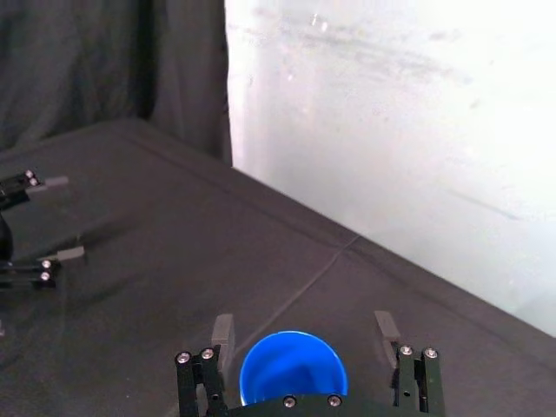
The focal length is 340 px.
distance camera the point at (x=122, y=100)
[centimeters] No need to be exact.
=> 72 centimeters from the camera.
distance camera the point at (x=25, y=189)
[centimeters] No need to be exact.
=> 29 centimeters from the camera.
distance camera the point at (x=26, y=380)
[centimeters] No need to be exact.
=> 29 centimeters from the camera.
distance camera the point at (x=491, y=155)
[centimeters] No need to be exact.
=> 53 centimeters from the camera.
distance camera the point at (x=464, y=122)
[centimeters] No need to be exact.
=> 54 centimeters from the camera.
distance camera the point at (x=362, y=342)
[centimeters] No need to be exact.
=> 32 centimeters from the camera.
